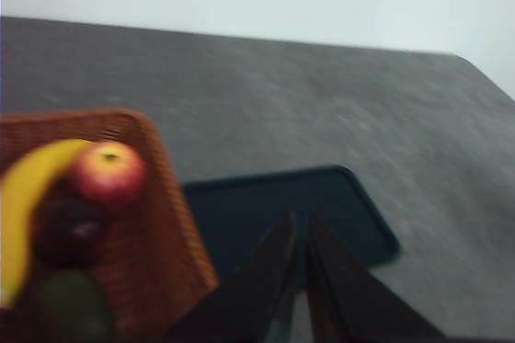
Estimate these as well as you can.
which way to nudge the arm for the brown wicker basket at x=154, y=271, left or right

From what I can see, left.

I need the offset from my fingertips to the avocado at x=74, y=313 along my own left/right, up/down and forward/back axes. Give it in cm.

You'd move 16.8 centimetres to the left, 16.8 centimetres down and 13.5 centimetres forward.

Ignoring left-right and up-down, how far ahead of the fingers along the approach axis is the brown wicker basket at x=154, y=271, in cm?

22.6 centimetres ahead.

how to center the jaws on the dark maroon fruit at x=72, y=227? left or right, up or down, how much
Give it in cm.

Shift it 19.5 centimetres to the left and 13.6 centimetres down.

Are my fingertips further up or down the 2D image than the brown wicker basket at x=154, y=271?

In the 2D image, the fingertips appear further up.

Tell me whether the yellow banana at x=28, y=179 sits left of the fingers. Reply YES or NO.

YES

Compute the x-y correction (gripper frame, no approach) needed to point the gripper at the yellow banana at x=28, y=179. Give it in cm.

The in-plane displacement from the gripper axis to the yellow banana at x=28, y=179 amounts to 25.5 centimetres to the left and 11.5 centimetres down.

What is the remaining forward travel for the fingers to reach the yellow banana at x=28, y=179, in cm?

The yellow banana at x=28, y=179 is 24.2 centimetres ahead.

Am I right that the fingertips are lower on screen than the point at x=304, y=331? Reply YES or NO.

NO.

